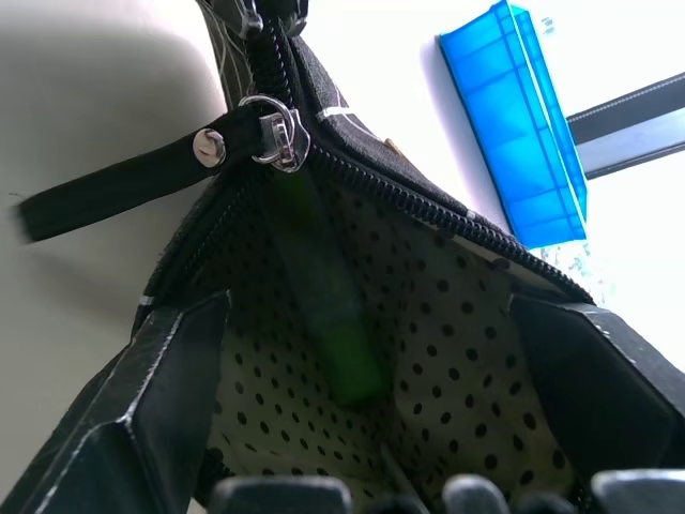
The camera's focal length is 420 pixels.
distance from camera to the spot at pixel x=247, y=66? (in centimetres)
9.2
From this vantage point, how far off is the spot at pixel x=557, y=467? (in centimetres)
8.4
What's the depth of the spot at pixel x=292, y=92 in this frame? (in centimetres)
8.7
Need depth of the spot at pixel x=200, y=452 from the camera. (in centimetres)
7.7
Depth estimate for the spot at pixel x=427, y=425, please. (in centimetres)
10.7
Where along the depth axis is the spot at pixel x=172, y=282, counting from the camera? (in centimetres)
8.7
Give me the direct distance from the spot at pixel x=557, y=467 to the spot at pixel x=427, y=425. (in centimetres)
3.2
How far off is the spot at pixel x=477, y=21 from whoever took this picture? (in centimetres)
42.6
